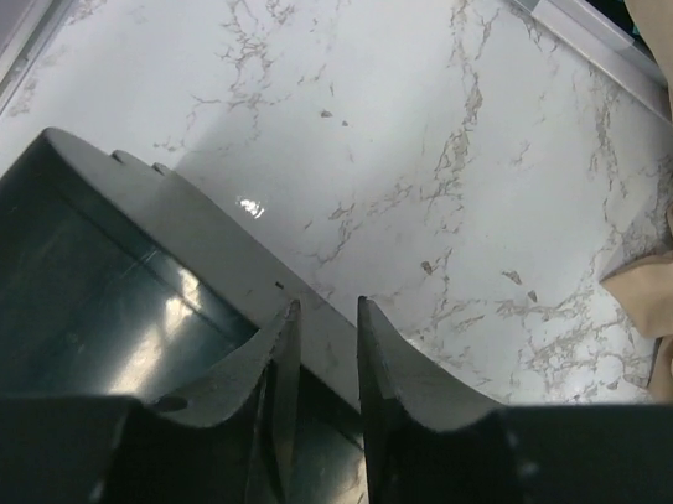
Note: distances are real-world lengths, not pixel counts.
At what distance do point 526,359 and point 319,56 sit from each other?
0.842 feet

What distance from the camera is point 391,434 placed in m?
0.078

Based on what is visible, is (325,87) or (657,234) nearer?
(325,87)

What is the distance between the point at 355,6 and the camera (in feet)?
1.057

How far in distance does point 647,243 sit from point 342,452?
0.990 feet

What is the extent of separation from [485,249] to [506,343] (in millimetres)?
70

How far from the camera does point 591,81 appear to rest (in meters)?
0.337

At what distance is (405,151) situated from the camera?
13.06 inches

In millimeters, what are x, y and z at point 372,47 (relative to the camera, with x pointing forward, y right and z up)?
(325, 24, 137)

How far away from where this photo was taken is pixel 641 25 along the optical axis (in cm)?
27.3

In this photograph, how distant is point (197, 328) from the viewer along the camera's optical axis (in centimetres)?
14.9

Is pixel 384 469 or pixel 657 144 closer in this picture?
pixel 384 469

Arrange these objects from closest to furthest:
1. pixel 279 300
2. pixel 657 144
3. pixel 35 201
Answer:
pixel 35 201 < pixel 279 300 < pixel 657 144

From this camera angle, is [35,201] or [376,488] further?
[35,201]

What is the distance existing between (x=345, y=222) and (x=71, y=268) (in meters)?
0.209

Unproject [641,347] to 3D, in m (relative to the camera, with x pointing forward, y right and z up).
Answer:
(0.354, 0.223, -0.070)

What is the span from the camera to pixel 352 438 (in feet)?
0.515

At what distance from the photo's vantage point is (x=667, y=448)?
3.2 cm

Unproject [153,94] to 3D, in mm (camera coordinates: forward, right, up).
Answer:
(318, -121, 104)

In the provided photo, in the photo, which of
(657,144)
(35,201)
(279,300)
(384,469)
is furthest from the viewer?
(657,144)

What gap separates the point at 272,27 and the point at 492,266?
0.726ft

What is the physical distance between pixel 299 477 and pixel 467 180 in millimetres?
242

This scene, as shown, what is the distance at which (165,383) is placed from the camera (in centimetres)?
14.9
